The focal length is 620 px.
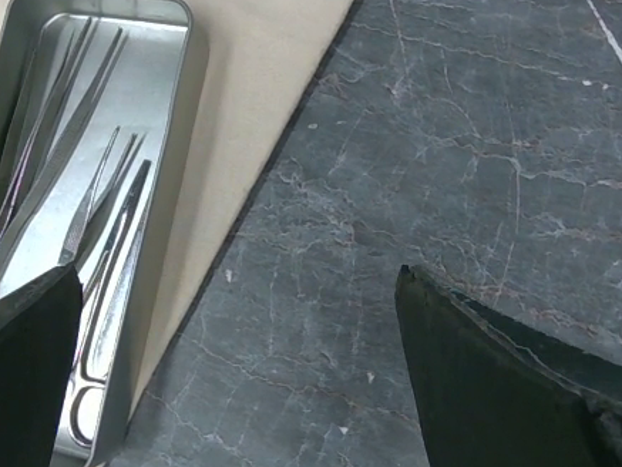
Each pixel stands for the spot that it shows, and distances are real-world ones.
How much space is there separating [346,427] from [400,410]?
0.023 m

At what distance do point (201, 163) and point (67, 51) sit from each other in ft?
0.287

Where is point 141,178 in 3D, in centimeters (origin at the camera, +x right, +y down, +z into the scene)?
(-7.7, -2.5, 27.1)

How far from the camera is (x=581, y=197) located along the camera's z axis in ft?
0.856

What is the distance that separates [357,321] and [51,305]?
0.160 meters

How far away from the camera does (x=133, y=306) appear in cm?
25.3

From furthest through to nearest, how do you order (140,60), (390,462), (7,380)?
(140,60) > (390,462) > (7,380)

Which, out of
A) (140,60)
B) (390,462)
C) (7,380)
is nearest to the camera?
(7,380)

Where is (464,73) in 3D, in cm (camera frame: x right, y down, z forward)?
(6.5, -6.9, 26.9)

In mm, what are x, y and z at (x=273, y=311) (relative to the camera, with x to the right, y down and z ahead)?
(-16, 33, 265)

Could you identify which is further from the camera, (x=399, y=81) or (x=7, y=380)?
(x=399, y=81)

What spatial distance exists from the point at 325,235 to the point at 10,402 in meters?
0.178

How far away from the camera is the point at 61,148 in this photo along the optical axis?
0.275m

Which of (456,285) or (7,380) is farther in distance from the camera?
(456,285)

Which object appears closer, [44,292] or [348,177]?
[44,292]

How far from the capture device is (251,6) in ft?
0.905

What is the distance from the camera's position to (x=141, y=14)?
0.277m

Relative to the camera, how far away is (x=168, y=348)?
0.872 feet

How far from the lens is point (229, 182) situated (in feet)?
0.878

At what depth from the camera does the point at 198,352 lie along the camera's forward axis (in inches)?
10.44

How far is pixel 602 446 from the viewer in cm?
6.9

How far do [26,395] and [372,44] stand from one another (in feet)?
0.707

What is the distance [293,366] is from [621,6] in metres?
0.203
